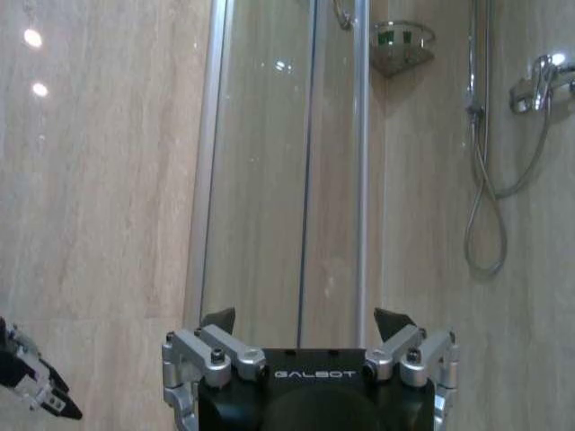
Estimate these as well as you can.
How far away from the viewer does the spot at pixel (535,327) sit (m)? approx. 0.872 meters
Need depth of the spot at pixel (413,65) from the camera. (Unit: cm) approx. 126.3 centimeters
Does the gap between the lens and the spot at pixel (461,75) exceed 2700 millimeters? no
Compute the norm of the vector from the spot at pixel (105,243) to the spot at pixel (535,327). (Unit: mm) approx. 1185 millimeters
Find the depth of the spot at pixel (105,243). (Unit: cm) approx. 63.0 centimeters
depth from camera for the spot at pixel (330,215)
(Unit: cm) approx. 45.0 centimeters
